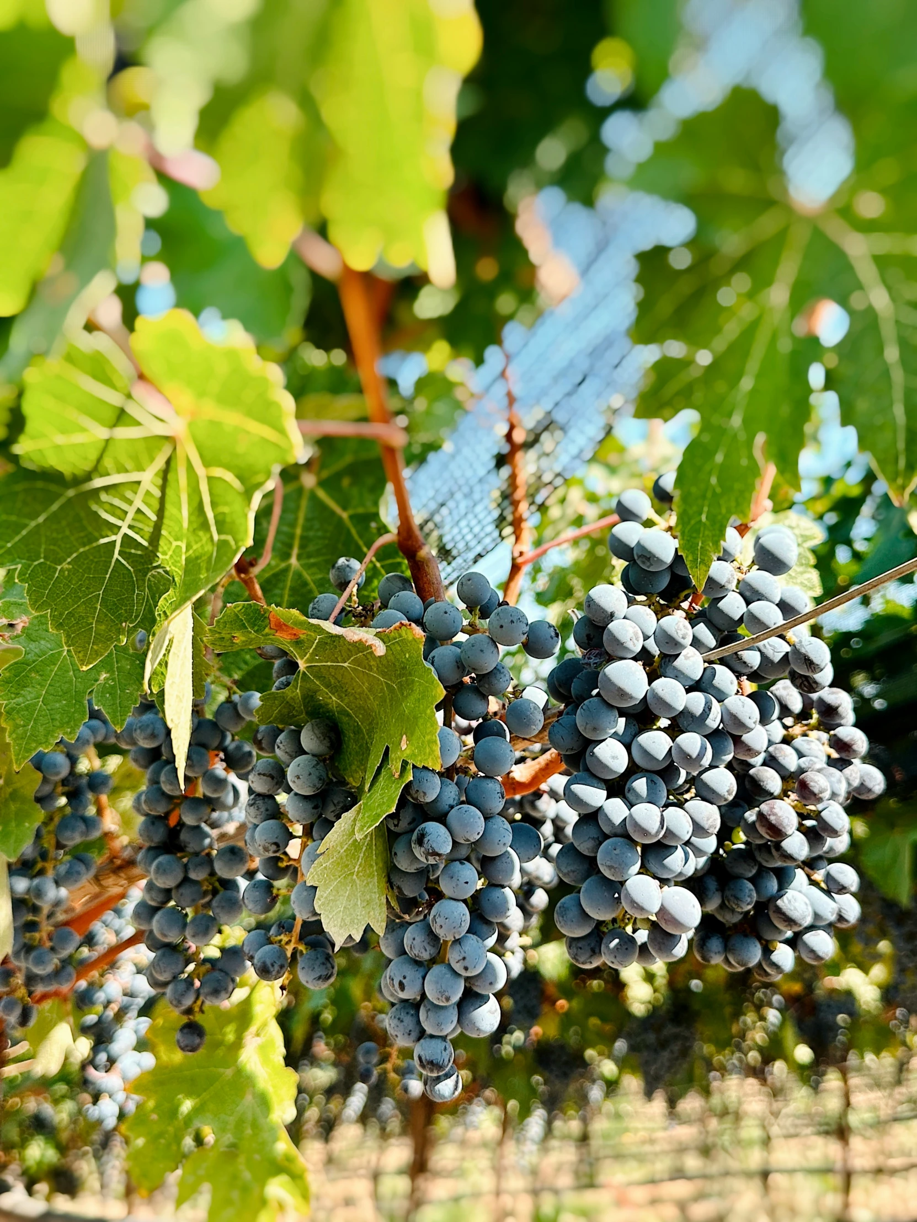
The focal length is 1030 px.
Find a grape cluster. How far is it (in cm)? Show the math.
Pixel: (460, 829)
Edges: (449, 1100), (471, 572)
Apparent span = sqrt((471 - 449)^2 + (1100 - 572)^2) = 528 px
Real span: about 17.6 cm
Distance = focal length * real span / apparent span = 1030 * 17.6 / 528 = 34.3 cm
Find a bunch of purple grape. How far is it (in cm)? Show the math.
Pixel: (702, 761)
Edges: (669, 476), (728, 966)
Apparent span = sqrt((728 - 669)^2 + (966 - 476)^2) = 494 px
Real span: about 17.7 cm
Distance = focal length * real span / apparent span = 1030 * 17.7 / 494 = 36.9 cm
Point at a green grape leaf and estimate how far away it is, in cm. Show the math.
Pixel: (345, 686)
Edges: (225, 610), (438, 742)
Apparent span = sqrt((438 - 225)^2 + (742 - 610)^2) = 251 px
Real span: about 8.2 cm
Distance = focal length * real span / apparent span = 1030 * 8.2 / 251 = 33.6 cm
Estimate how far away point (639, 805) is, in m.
0.340
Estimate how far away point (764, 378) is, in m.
0.264
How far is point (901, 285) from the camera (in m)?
0.232
